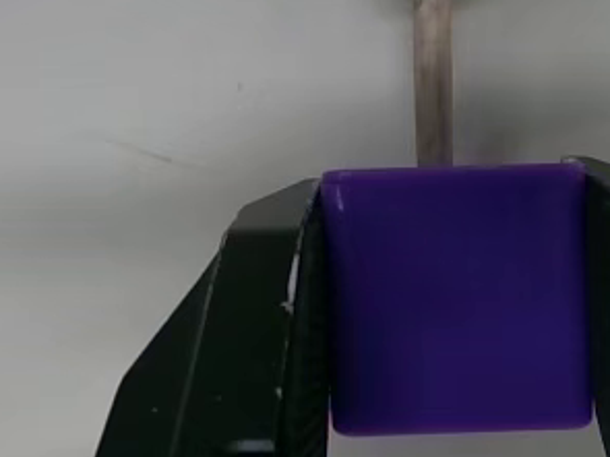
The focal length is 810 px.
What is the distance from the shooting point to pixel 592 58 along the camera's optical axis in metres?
0.112

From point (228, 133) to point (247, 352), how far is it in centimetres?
5.5

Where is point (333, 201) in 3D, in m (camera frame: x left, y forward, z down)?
(-0.003, 0.085, -0.003)

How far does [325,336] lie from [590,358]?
28 millimetres

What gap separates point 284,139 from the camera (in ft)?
0.378

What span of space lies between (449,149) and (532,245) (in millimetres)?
30

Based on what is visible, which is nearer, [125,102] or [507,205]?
[507,205]

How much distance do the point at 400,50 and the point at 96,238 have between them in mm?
50

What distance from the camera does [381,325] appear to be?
85 millimetres

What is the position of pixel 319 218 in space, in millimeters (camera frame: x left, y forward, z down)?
(-2, 85, -1)

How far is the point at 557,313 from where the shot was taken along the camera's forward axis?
8.4cm

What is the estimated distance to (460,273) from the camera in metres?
0.085

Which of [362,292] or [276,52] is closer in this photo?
[362,292]

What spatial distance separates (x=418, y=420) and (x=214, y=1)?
6.5 cm

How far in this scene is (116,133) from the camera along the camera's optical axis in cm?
11.7

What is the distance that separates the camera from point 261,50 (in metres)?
0.115

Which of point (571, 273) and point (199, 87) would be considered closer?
point (571, 273)

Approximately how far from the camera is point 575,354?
0.085m

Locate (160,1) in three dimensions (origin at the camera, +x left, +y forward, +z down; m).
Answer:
(0.021, 0.116, -0.033)

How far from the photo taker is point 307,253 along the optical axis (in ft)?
0.257

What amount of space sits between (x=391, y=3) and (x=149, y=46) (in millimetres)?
35
